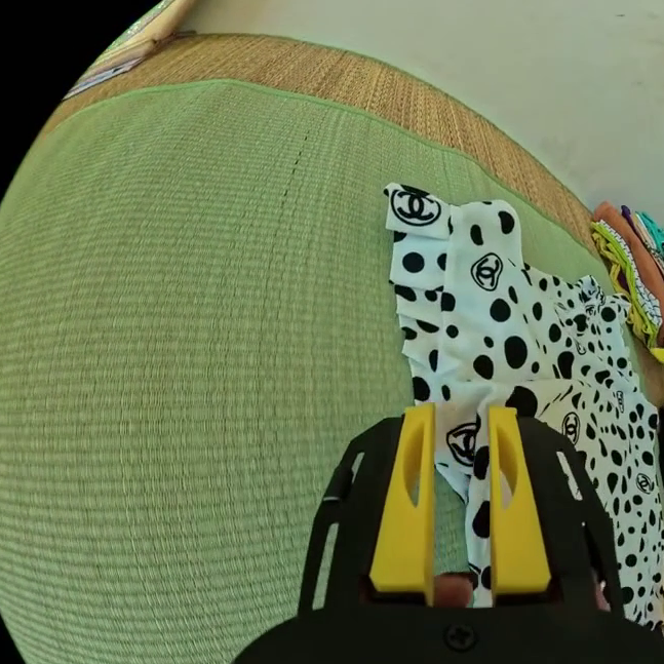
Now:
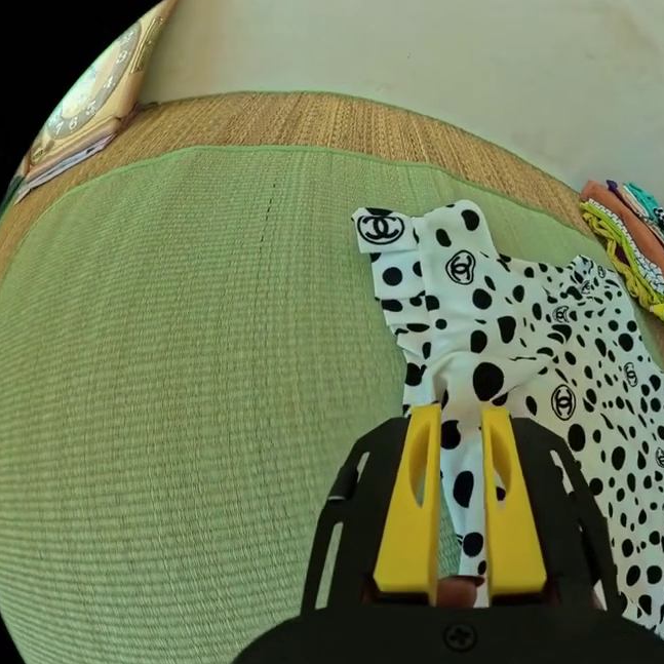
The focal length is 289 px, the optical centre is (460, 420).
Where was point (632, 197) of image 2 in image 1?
[643, 227]
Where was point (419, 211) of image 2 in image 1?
[453, 200]
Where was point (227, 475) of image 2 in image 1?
[219, 470]
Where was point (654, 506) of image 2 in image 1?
[631, 530]
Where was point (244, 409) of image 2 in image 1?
[245, 392]
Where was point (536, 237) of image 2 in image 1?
[551, 249]
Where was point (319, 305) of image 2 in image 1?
[343, 281]
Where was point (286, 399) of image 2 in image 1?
[297, 386]
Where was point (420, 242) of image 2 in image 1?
[453, 234]
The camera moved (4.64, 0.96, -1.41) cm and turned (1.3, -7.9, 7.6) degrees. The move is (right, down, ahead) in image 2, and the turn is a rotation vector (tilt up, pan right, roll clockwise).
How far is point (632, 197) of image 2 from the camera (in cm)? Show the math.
In image 1: (643, 227)
Lens distortion: too large to triangulate
Depth ≈ 52.9 cm
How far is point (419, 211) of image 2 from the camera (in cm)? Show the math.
In image 1: (453, 200)
Lens distortion: too large to triangulate
Depth ≈ 30.1 cm
